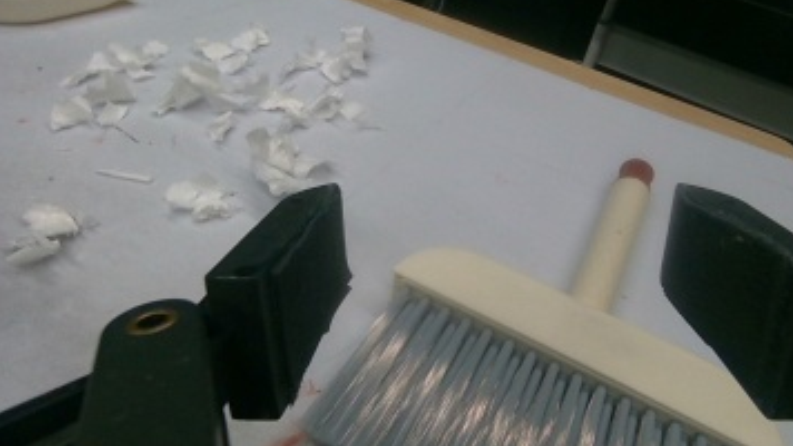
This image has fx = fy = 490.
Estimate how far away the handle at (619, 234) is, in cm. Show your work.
Real size ≈ 2.0 cm
Opposite edges: (598, 226), (633, 239)
Apparent size = √((633 − 598)² + (239 − 226)²) = 37 px
Distance = focal length × real size ÷ apparent size = 490 × 2.0 ÷ 37 = 26.5 cm
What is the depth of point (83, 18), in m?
0.36
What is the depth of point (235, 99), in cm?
31.7
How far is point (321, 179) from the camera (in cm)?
27.5
